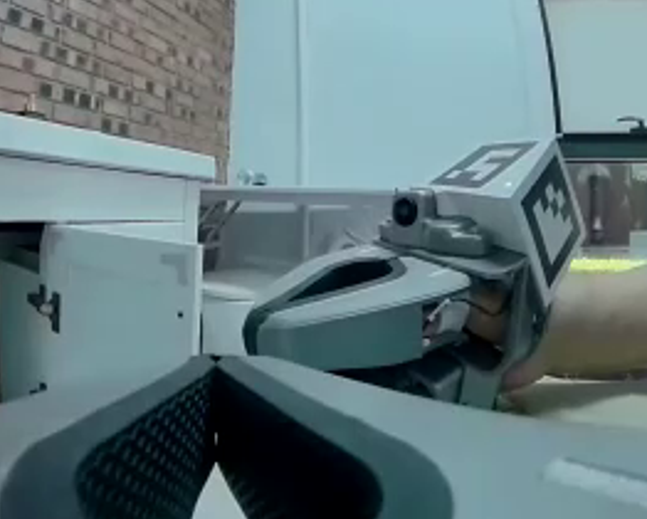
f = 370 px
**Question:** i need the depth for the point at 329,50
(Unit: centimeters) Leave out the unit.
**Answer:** 152.7

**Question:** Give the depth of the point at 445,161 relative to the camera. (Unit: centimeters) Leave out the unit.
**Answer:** 145.4

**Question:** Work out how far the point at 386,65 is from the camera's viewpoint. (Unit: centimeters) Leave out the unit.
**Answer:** 146.8

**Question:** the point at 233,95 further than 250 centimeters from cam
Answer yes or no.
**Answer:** no

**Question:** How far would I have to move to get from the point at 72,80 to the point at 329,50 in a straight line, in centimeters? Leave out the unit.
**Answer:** 112.3

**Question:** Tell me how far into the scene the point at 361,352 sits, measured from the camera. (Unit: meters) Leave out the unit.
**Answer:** 0.173

